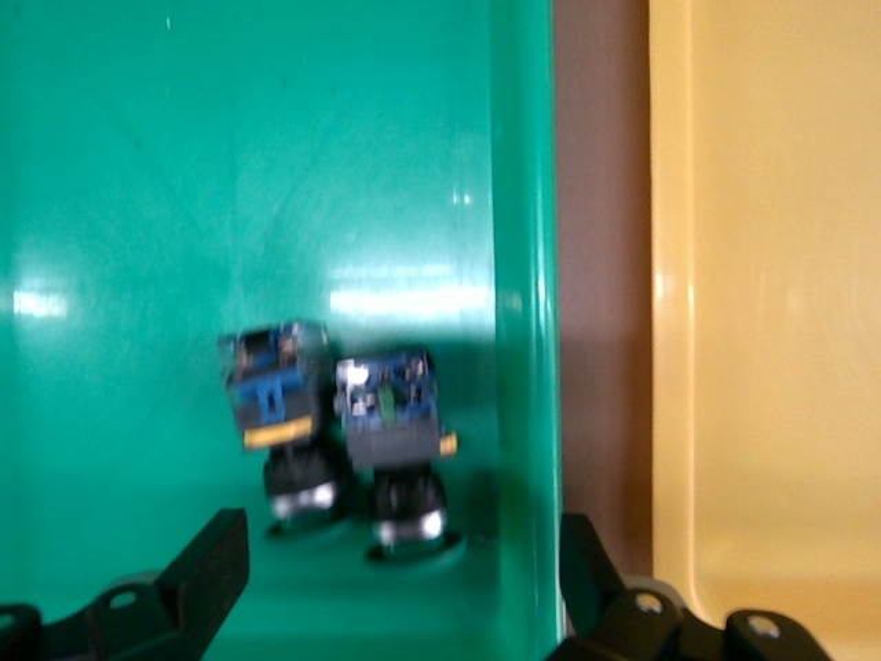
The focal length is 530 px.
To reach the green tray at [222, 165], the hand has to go left.
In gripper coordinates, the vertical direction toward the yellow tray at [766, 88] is up.
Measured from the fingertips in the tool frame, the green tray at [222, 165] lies 80 mm to the left, 121 mm up and 69 mm forward.
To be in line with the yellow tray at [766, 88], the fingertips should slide 140 mm to the right.
